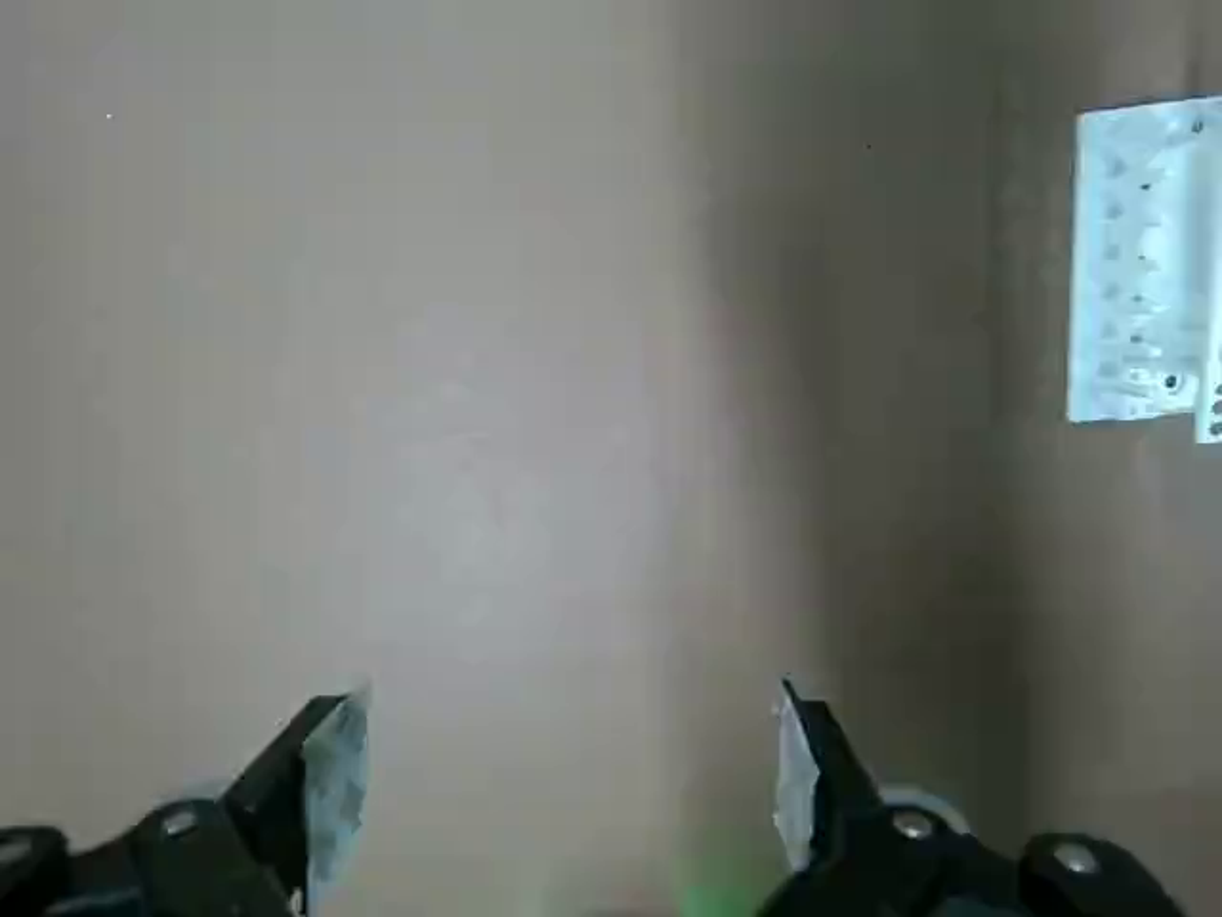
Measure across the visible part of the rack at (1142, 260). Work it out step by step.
Actual span: about 22.2 cm
Edge pixels: (1143, 104), (1143, 419)
Span in the image = 419 - 104 = 315 px
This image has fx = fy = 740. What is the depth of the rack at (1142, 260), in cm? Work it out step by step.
Distance = focal length * actual span / span in the image = 740 * 22.2 / 315 = 52.2 cm
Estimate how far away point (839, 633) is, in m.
0.613
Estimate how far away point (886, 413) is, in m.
0.570
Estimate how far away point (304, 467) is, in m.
0.588
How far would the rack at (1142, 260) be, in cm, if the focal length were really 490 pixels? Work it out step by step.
Distance = focal length * actual span / span in the image = 490 * 22.2 / 315 = 34.5 cm
